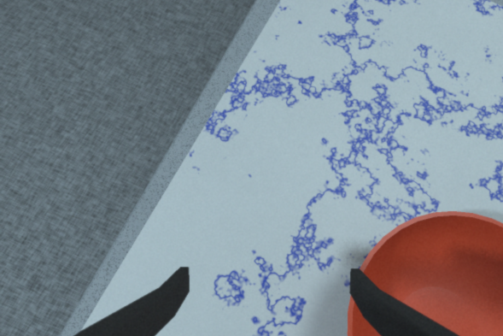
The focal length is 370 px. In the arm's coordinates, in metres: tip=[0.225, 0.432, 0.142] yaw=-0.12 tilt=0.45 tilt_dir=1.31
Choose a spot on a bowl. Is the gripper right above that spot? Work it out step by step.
Bowl: pixel (459, 291)
Going straight down, the gripper lands at: (259, 294)
Error right in the image ≈ 0.147 m
Error up in the image ≈ 0.003 m
Image right, in the arm's axes = (cos(yaw), sin(yaw)) = (cos(-0.12), sin(-0.12)) = (0.993, -0.120)
Image up, in the arm's axes = (-sin(yaw), cos(yaw)) = (0.120, 0.993)
Move = error right · image right + error up · image up = 0.147 · (0.993, -0.120) + 0.003 · (0.120, 0.993) = (0.146, -0.015) m
Goal = tip + move = (0.225, 0.432) + (0.146, -0.015) = (0.371, 0.417) m
Distance to move = √(0.146² + (-0.015)²) = 0.147 m
Lined up (within 0.02 m)? 0.147 ≥ 0.02, so no
